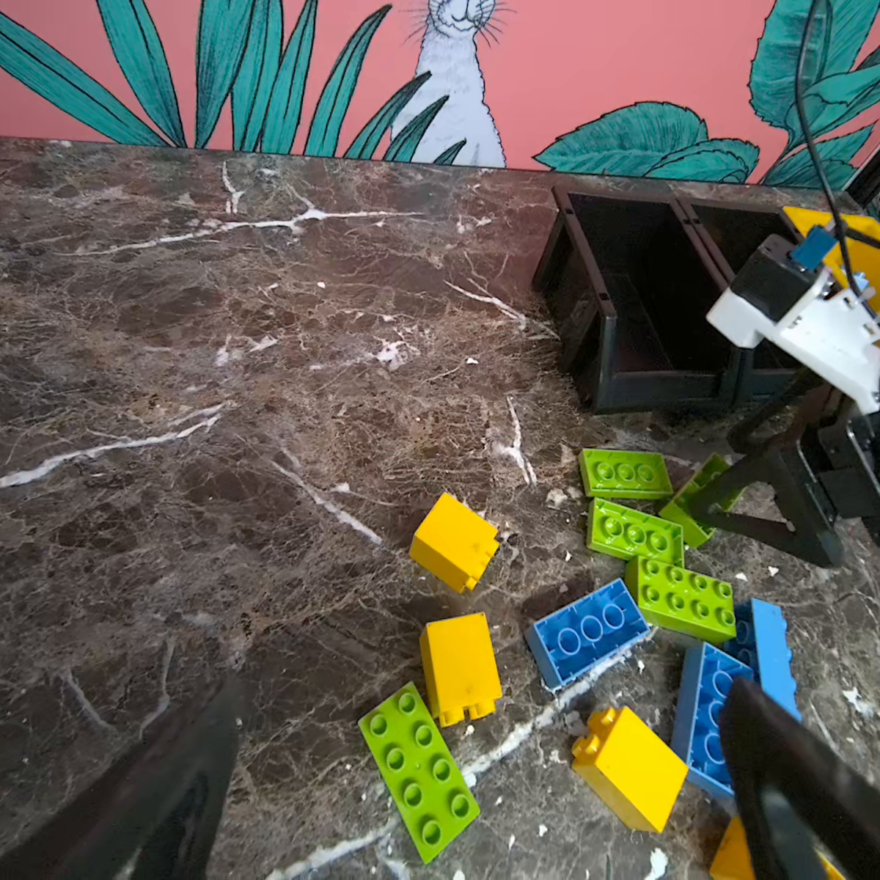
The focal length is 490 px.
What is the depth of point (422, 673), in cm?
26.9
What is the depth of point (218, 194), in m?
0.433
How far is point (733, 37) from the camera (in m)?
0.553
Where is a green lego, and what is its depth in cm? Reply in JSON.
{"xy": [416, 765], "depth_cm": 23.7}
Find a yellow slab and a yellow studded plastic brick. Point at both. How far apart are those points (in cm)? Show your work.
Yellow slab: pixel (455, 539), depth ≈ 28.0 cm
Yellow studded plastic brick: pixel (631, 768), depth ≈ 23.7 cm
Gap in the image plane ≈ 12.7 cm
Depth gap = 28.0 - 23.7 = 4.3 cm
Straight-line distance = √(gap in the image plane² + depth gap²) = √(12.7² + 4.3²) = 13.4 cm
